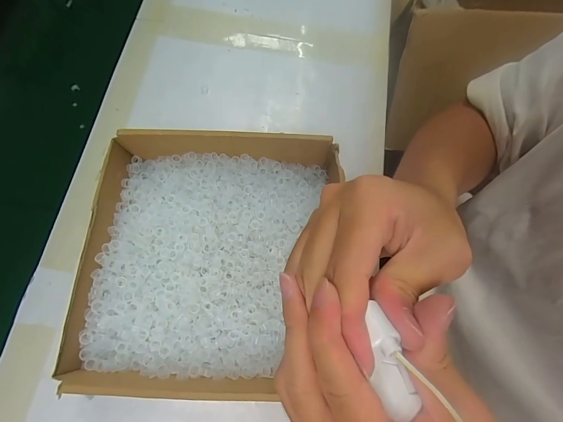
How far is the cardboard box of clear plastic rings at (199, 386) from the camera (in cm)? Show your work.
Edges: (57, 392), (332, 139)
Real span ≈ 33.6 cm
Span in pixels = sqrt((332 - 57)^2 + (392 - 139)^2) = 374 px
Focal length ≈ 290 px
Distance from the camera = focal length * real span / span in pixels = 290 * 33.6 / 374 = 26.1 cm
